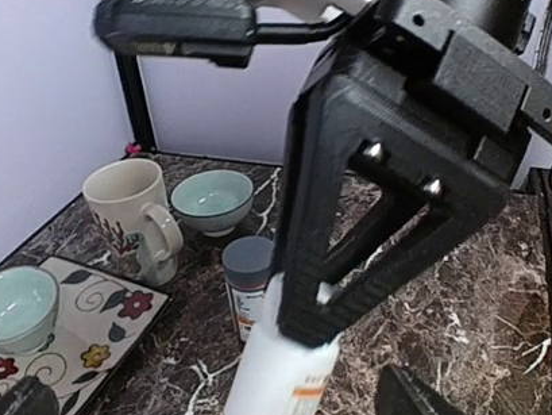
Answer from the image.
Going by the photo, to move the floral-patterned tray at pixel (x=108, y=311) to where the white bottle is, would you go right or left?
right
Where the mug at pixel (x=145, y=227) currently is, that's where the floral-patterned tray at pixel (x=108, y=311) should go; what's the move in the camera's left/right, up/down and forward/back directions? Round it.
5 cm to the right, 10 cm up, 1 cm back
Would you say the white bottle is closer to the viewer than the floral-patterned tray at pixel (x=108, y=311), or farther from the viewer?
closer
